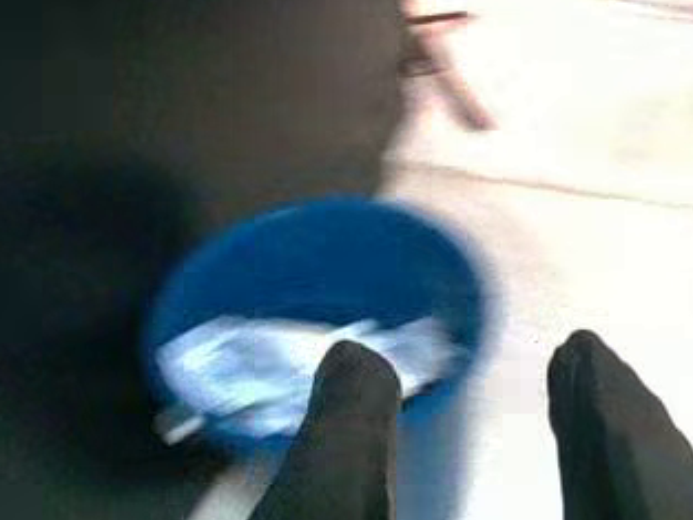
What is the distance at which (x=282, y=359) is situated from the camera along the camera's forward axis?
0.787 m

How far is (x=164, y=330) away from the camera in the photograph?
0.768 m

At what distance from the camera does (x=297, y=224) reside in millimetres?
848

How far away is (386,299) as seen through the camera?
2.837 ft

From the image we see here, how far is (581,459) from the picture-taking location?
0.083 metres

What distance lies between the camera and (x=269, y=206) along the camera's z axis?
95.9 centimetres

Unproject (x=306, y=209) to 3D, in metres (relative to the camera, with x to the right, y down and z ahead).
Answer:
(-0.036, -0.048, 0.840)

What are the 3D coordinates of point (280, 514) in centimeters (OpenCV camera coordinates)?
(-0.5, 2.1, 7.5)

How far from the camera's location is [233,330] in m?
0.804

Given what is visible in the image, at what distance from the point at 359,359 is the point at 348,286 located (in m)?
0.775

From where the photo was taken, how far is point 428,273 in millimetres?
823

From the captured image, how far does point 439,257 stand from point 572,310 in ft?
1.009

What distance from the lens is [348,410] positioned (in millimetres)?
88

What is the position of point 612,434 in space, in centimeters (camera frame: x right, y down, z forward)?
(2.4, 1.6, 8.1)
